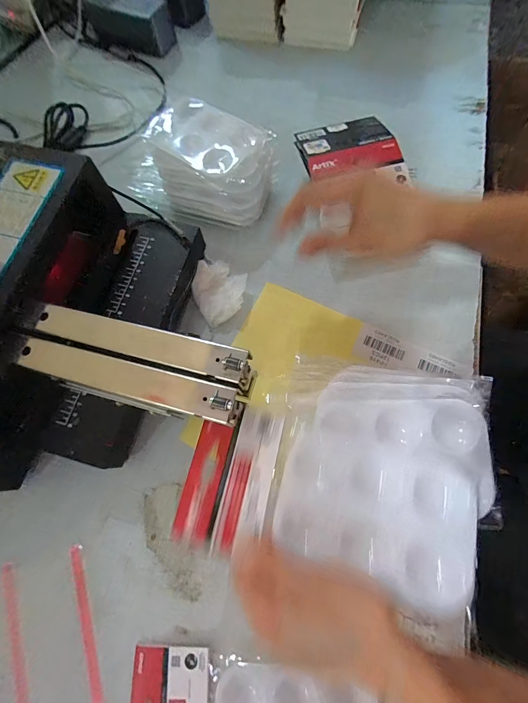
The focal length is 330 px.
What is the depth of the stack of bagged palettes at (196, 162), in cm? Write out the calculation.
Edges: (141, 135), (275, 167)
Actual span ≈ 16.5 cm
Apparent span = √((275 − 141)² + (167 − 135)²) = 138 px
Distance from the camera = focal length × actual span / apparent span = 330 × 16.5 / 138 = 39.5 cm
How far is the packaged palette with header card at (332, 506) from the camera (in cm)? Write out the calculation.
Edges: (179, 502), (491, 502)
Actual span ≈ 21.7 cm
Apparent span = 491 − 179 = 312 px
Distance from the camera = focal length × actual span / apparent span = 330 × 21.7 / 312 = 23.0 cm
